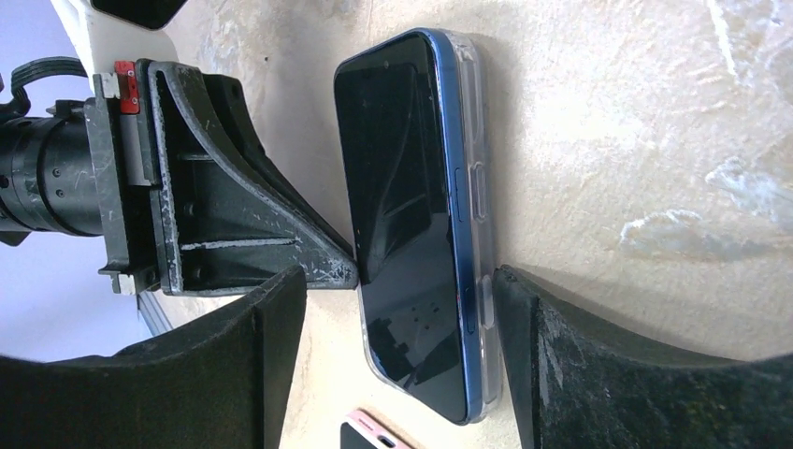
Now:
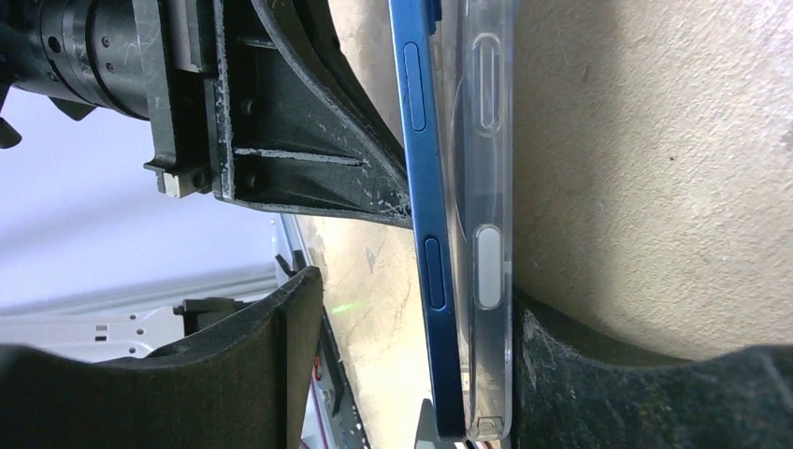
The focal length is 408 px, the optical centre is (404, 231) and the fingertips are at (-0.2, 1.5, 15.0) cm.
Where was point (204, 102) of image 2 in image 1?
[150, 210]
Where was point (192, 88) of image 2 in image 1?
[136, 202]
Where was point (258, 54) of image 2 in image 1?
[194, 166]
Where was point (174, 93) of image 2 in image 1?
[125, 205]
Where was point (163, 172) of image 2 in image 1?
[118, 274]
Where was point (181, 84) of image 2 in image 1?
[128, 199]
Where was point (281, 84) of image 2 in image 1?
[216, 187]
